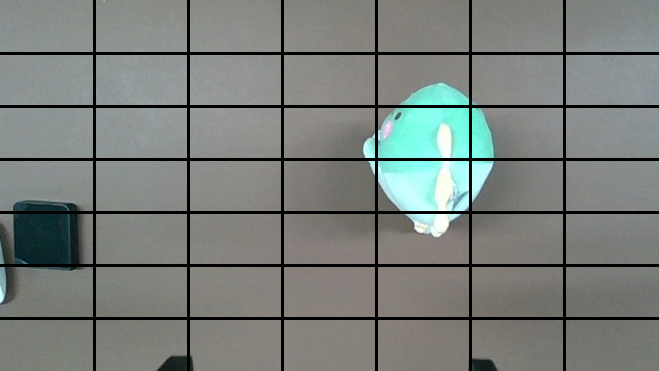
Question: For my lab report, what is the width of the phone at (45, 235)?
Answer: 8.0 centimetres.

